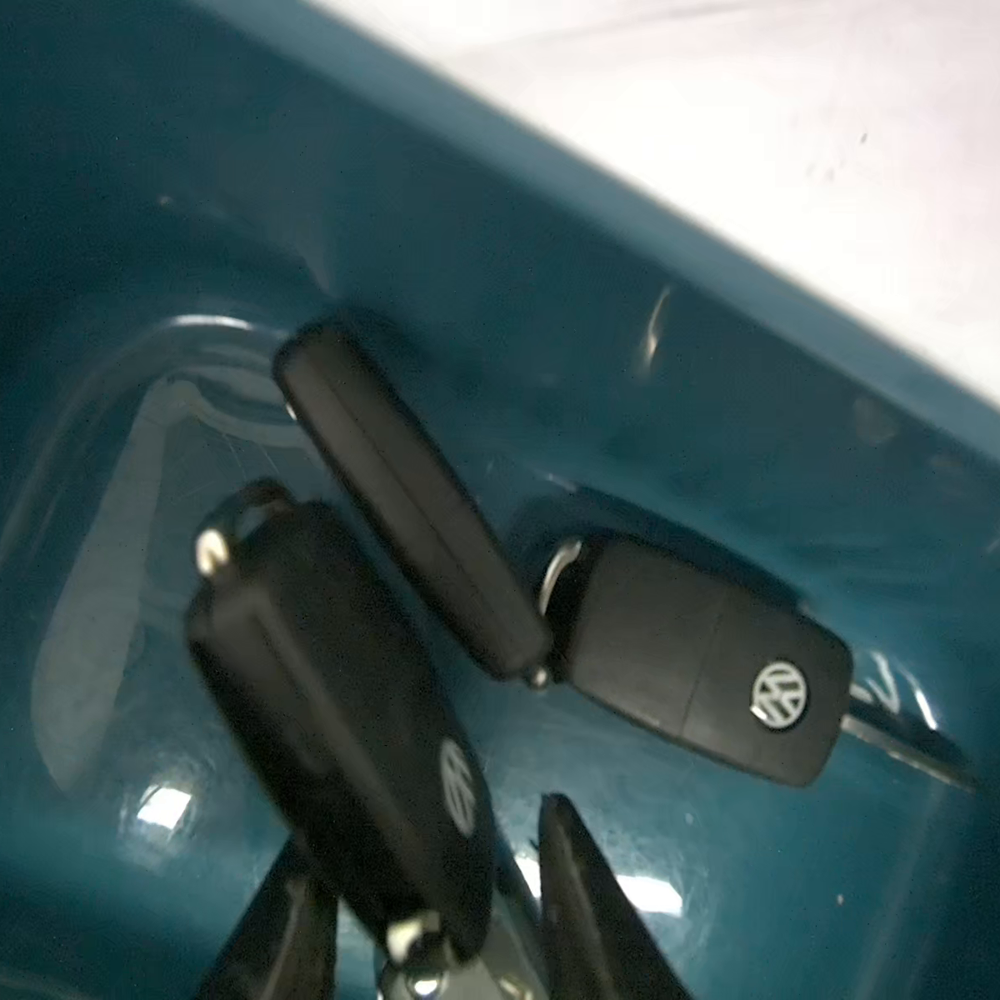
Is the black car key near (716, 668) at a distance of less than 4 cm from the tips of the gripper fingers? Answer in JSON.
Answer:
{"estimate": false}
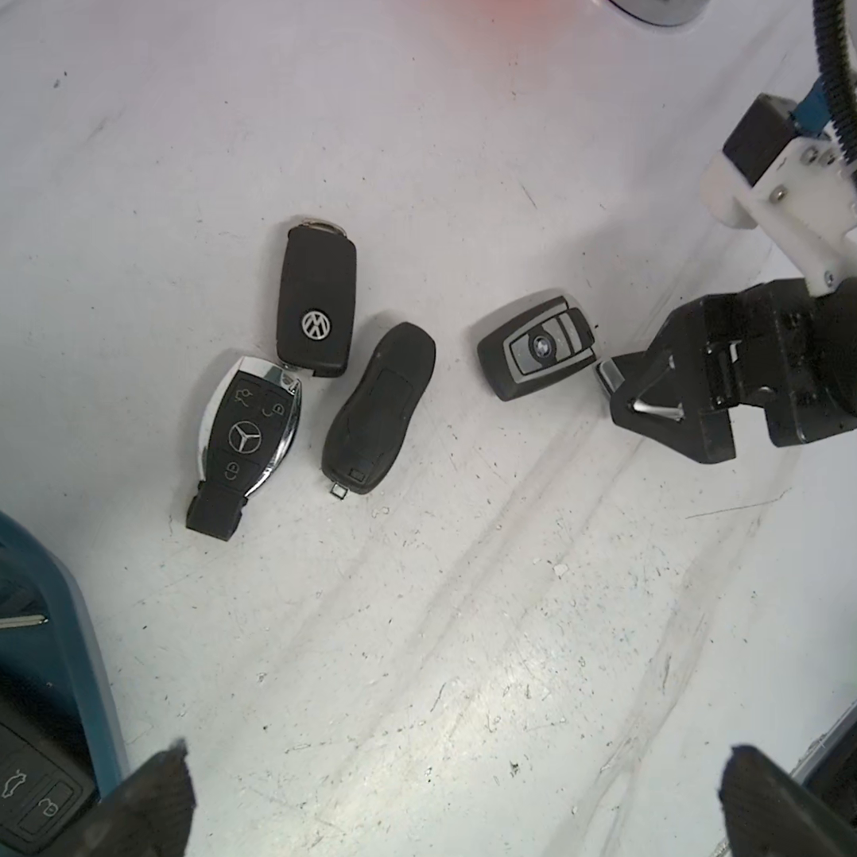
Is the dark rounded car key near (539, 348) at a distance of less than 9.8 cm from the tips of the gripper fingers? Answer in JSON.
Answer:
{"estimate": false}
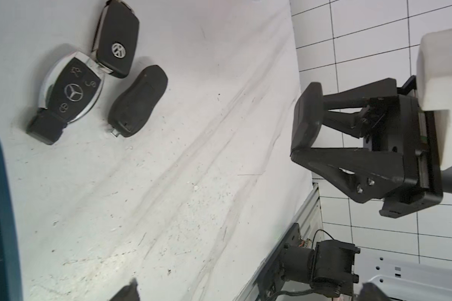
Is the black car key near (132, 107) at a distance of less than 52 cm from the tips of the gripper fingers? Answer in JSON.
Answer:
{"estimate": true}
